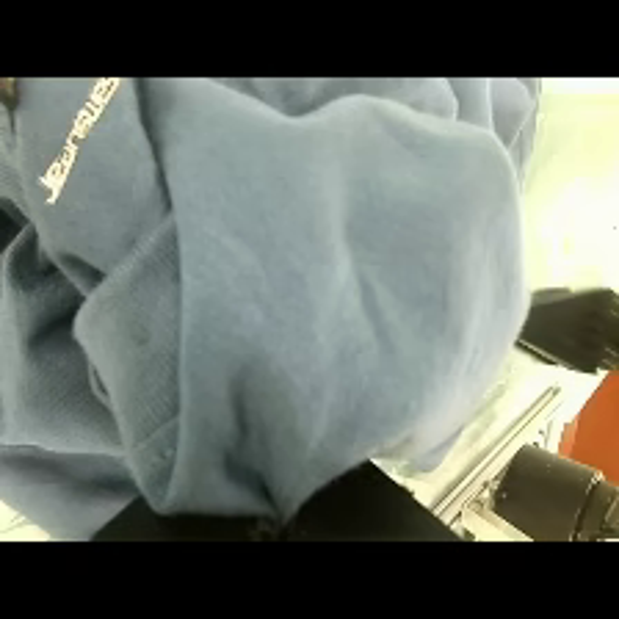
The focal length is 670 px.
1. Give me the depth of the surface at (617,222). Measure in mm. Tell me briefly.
The z-distance from the camera to the surface at (617,222) is 707 mm.
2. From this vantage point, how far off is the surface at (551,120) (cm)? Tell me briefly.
The distance between the lens and the surface at (551,120) is 48 cm.
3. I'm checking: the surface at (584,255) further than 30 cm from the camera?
Yep.
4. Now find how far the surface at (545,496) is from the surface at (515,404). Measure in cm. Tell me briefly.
Measured in 3D, the distance from the surface at (515,404) to the surface at (545,496) is 9 cm.
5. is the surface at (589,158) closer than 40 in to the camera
Yep.
